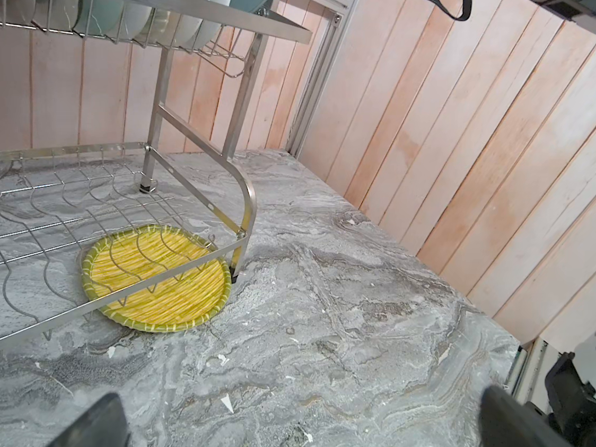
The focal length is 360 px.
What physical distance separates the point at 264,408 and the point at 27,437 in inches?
8.26

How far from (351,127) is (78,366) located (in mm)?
765

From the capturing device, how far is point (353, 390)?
1.506 feet

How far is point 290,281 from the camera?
57.5 centimetres

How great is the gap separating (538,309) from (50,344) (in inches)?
32.31

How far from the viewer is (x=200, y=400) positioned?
37.8 cm

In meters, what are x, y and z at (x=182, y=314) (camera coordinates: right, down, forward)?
(-0.138, 0.100, 0.432)

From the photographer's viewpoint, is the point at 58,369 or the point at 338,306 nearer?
the point at 58,369

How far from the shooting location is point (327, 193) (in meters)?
0.880

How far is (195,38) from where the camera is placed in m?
0.321

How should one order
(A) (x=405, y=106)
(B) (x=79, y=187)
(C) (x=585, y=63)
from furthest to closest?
1. (A) (x=405, y=106)
2. (C) (x=585, y=63)
3. (B) (x=79, y=187)

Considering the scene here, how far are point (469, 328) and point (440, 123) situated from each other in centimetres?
41.0

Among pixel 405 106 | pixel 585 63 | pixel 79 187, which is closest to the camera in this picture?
pixel 79 187

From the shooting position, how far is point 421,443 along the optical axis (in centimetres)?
43.7

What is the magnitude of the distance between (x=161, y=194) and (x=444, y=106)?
61.6 centimetres

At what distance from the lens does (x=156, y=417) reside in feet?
1.153

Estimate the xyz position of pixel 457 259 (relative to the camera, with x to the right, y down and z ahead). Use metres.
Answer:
(0.362, 0.074, 0.810)

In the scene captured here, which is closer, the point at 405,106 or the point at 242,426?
the point at 242,426

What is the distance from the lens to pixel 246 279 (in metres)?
0.542

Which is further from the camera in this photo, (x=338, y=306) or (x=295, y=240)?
(x=295, y=240)

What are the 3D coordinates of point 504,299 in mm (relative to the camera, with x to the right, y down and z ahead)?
(439, 151, 763)

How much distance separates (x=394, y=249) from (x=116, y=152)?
59.2cm

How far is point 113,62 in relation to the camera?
60.7 centimetres
